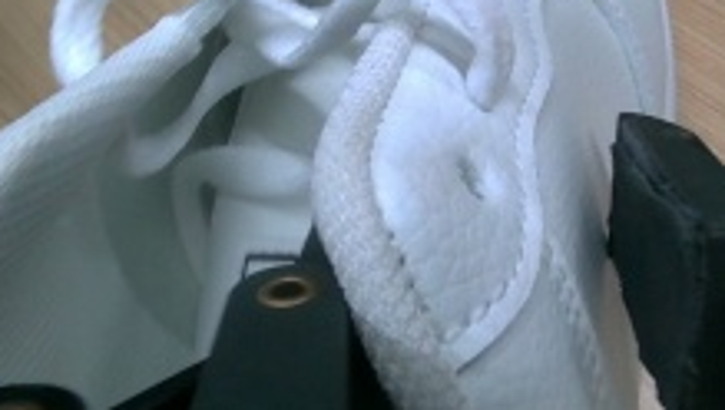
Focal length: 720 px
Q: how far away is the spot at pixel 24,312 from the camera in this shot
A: 9.3 cm
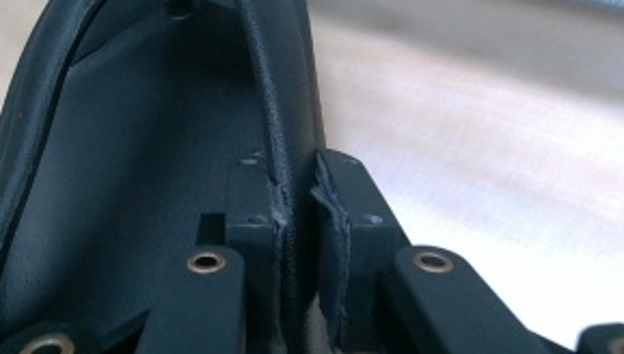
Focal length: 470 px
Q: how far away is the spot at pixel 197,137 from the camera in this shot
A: 16.7 cm
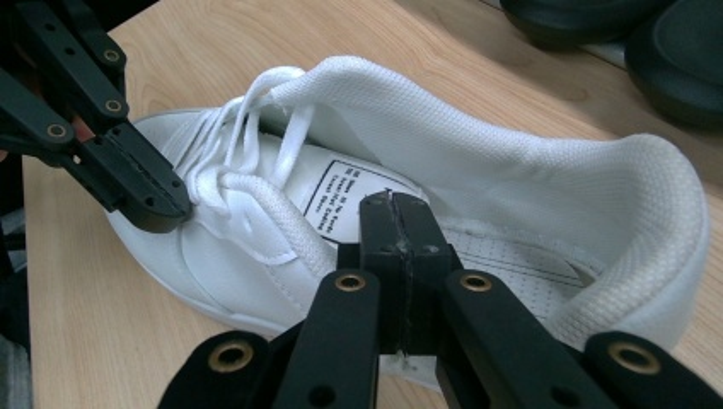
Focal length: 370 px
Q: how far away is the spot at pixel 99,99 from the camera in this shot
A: 13.5 cm
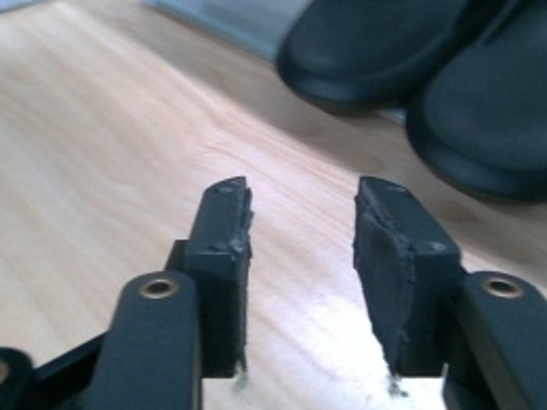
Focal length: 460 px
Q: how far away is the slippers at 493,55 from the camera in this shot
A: 21.1 cm
